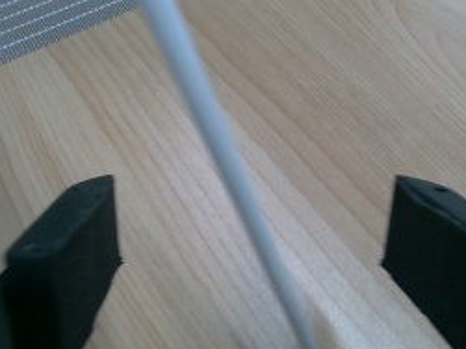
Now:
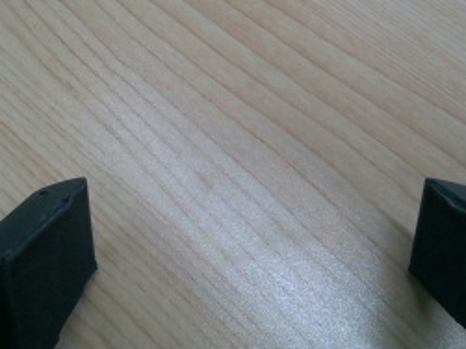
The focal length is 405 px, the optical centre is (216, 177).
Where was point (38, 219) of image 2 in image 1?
on the gripper
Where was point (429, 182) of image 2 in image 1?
on the gripper
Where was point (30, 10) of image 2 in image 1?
[174, 194]
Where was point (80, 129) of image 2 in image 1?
[214, 339]
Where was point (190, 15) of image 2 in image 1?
[316, 224]
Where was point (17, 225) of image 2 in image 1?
on the gripper
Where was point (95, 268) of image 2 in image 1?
on the gripper
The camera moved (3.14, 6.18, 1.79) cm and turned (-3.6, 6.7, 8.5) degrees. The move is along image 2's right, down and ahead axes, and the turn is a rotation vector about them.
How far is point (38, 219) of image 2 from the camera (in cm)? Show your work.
In image 1: it moves with the camera, so can't triangulate
Depth ≈ 7.0 cm
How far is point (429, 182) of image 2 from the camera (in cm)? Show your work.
In image 1: it moves with the camera, so can't triangulate
Depth ≈ 8.4 cm
